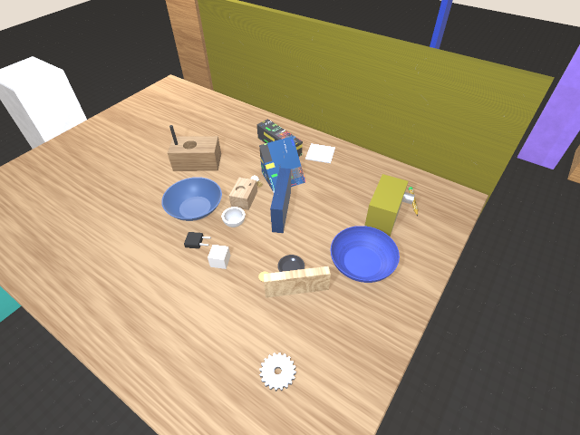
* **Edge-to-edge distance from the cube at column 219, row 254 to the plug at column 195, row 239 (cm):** 2.3
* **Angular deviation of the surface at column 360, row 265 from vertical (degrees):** 90
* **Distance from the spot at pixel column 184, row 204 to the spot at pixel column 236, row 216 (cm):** 13.1
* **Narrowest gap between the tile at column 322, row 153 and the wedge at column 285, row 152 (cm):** 3.7
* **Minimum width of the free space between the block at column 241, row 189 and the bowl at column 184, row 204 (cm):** 1.6
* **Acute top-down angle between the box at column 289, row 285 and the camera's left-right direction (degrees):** 8
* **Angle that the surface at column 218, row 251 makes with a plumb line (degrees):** 90
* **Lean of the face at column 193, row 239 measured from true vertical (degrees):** 88
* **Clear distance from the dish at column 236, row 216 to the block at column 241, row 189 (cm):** 1.6
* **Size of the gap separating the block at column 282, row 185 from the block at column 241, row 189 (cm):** 5.5
